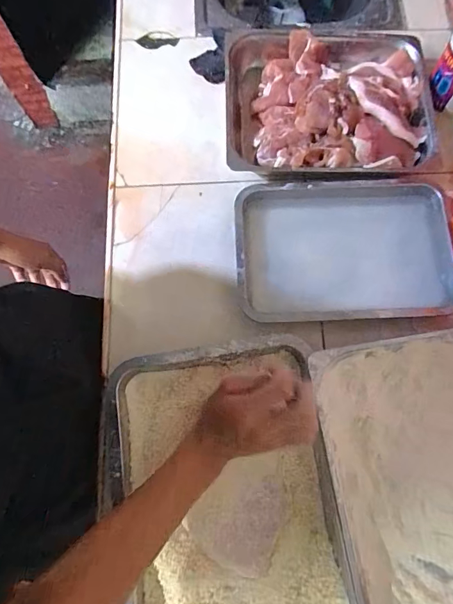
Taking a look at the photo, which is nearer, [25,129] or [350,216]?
[350,216]

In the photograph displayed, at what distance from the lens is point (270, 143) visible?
573 millimetres

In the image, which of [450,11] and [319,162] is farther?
[450,11]

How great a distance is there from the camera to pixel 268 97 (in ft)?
2.02

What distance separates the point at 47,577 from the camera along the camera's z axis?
0.32 m

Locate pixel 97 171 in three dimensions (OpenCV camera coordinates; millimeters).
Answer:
(-538, -543, 1642)

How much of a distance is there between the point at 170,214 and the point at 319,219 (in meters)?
0.23

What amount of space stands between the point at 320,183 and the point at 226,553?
50.5 centimetres

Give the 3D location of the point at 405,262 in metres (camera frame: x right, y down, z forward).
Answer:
(0.257, -0.057, 0.539)

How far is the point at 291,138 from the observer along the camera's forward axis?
22.33 inches

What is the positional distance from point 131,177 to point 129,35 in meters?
0.29

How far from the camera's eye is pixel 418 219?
0.54 meters

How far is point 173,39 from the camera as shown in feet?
2.29

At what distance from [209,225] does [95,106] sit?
1.29m

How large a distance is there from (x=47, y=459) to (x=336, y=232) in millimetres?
467

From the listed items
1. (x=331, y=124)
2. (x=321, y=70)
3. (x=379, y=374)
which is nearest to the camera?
(x=379, y=374)

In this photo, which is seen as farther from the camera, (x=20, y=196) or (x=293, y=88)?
(x=20, y=196)

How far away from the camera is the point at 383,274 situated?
54.2 centimetres

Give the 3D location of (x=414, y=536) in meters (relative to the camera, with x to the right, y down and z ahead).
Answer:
(0.213, 0.265, 0.415)

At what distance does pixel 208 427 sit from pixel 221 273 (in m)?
0.24

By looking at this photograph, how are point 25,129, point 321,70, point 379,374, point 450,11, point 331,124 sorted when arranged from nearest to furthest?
1. point 379,374
2. point 331,124
3. point 321,70
4. point 450,11
5. point 25,129

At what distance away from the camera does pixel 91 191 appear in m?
1.66

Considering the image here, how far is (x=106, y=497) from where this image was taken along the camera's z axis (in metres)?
0.43
